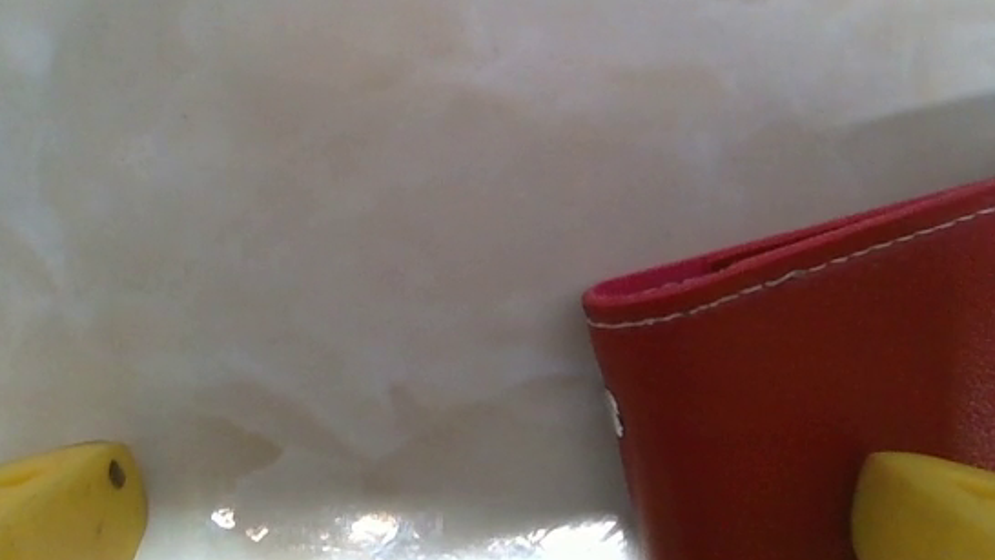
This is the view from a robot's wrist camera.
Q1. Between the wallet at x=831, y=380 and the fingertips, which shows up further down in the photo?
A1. the fingertips

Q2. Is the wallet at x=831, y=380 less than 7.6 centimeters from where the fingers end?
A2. yes

